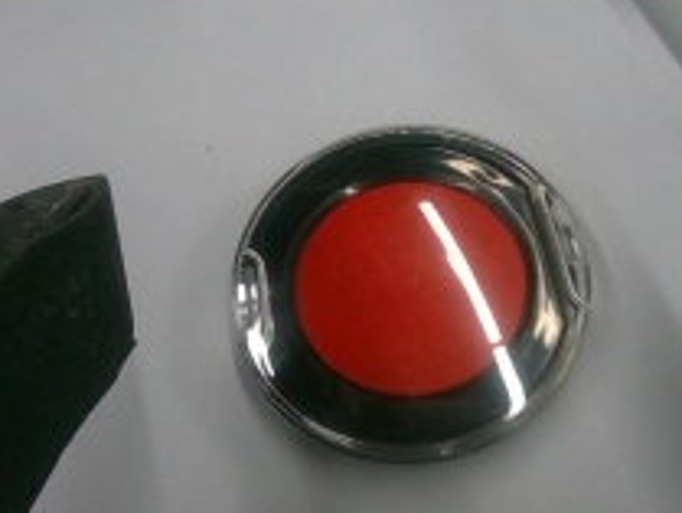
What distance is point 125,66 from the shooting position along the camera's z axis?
0.163 metres

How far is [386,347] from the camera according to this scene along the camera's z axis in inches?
4.73

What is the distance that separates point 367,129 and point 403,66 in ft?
0.059

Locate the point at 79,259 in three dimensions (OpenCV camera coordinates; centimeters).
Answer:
(-2.7, 0.0, 7.9)

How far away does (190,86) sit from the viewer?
0.517 feet

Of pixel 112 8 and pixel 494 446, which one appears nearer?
pixel 494 446

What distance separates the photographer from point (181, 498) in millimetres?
120

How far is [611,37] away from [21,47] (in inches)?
5.29

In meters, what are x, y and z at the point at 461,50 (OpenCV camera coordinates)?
(0.027, -0.045, 0.152)

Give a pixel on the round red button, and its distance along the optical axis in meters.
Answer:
(412, 289), 0.123 meters

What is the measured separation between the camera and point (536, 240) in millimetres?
125

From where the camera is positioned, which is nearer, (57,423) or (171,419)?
(57,423)

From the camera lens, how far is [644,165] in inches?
5.28

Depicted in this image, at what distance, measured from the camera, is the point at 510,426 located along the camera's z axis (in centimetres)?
11.3

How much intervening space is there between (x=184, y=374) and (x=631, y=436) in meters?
0.077

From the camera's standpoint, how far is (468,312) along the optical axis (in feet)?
0.396

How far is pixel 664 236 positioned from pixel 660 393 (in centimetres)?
3.0

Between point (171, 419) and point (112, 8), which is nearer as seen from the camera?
point (171, 419)
